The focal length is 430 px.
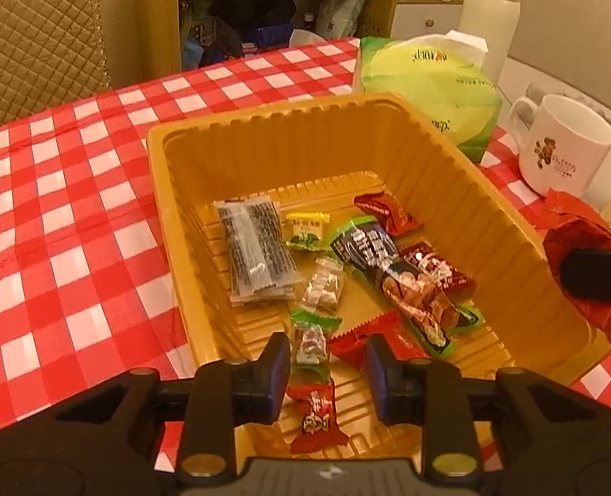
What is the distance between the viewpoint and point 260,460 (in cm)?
6.2

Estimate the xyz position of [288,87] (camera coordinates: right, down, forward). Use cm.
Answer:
(-2.1, -18.5, 47.0)

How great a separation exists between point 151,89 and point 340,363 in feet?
1.246

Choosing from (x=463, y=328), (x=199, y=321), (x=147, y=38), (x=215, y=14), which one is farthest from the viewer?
(x=215, y=14)

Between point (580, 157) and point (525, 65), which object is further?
point (525, 65)

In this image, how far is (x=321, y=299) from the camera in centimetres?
26.9

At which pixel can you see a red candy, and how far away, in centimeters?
[316,419], 20.8 centimeters

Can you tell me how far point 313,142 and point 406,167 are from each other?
79mm

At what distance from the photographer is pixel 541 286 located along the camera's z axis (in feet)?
0.776

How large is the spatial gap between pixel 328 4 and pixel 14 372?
124.3 centimetres

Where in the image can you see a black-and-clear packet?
(256,251)

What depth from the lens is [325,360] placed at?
241 mm

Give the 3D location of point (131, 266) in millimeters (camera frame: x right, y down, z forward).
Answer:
(-124, 14, 288)

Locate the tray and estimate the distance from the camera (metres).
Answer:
(467, 174), 0.284 metres

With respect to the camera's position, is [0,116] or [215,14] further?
[215,14]

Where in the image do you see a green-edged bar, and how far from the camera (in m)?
(392, 276), 0.271 m

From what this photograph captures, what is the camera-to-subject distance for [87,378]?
0.231 metres

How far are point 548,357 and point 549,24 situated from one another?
1103 mm

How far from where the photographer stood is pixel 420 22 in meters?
1.088

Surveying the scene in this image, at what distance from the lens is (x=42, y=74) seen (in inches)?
32.21

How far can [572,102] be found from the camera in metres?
0.358
